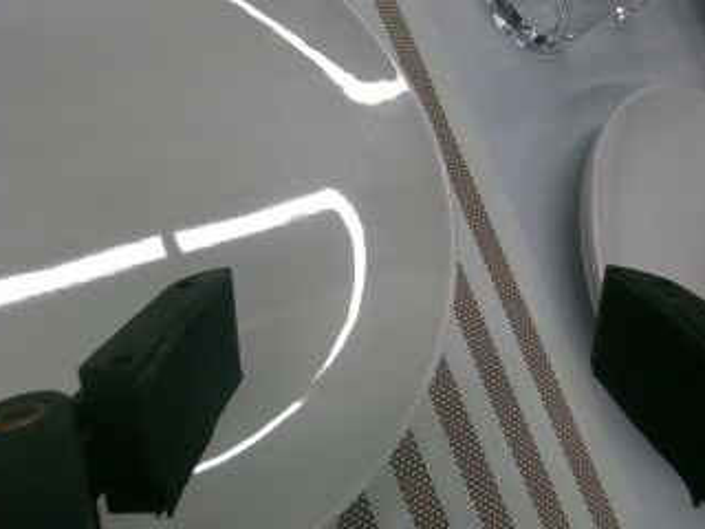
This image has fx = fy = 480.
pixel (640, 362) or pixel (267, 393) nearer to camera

Pixel (640, 362)

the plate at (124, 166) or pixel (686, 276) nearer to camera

The plate at (124, 166)

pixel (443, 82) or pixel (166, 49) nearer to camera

Pixel (166, 49)

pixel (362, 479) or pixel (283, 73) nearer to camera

Pixel (362, 479)

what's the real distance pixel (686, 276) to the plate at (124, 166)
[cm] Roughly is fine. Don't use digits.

Twenty-five centimetres

